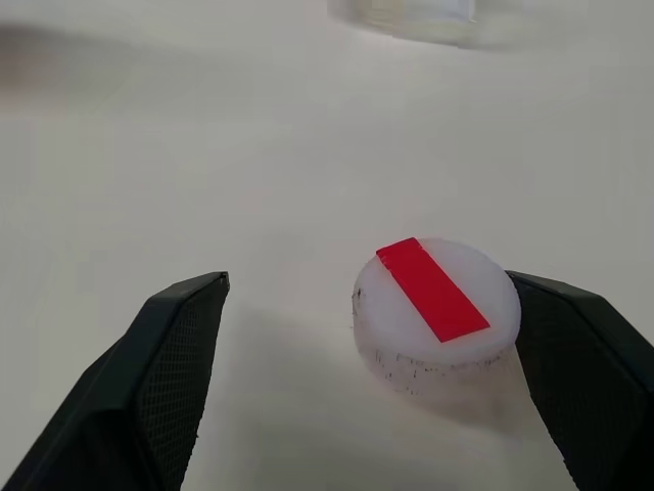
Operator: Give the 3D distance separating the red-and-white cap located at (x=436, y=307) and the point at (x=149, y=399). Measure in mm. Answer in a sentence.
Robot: The red-and-white cap located at (x=436, y=307) and the point at (x=149, y=399) sit about 56 mm from each other.
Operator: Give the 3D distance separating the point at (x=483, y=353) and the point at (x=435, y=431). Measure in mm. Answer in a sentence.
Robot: The point at (x=483, y=353) and the point at (x=435, y=431) sit about 27 mm from each other.
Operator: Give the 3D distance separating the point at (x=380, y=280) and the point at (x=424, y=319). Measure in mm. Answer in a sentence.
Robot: The point at (x=380, y=280) and the point at (x=424, y=319) sit about 13 mm from each other.
